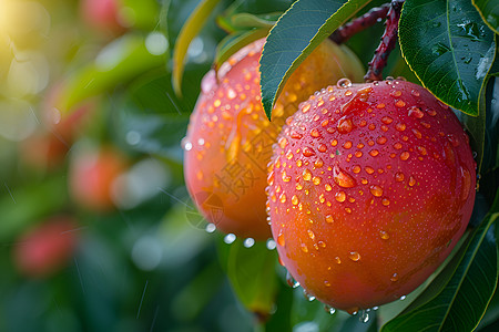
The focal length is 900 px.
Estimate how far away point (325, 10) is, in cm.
37.7
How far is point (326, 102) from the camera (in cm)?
37.2
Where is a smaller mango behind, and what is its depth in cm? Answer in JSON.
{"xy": [247, 134], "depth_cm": 40.7}
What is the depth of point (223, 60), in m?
0.43
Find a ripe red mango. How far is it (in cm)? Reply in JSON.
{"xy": [369, 190], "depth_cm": 35.1}
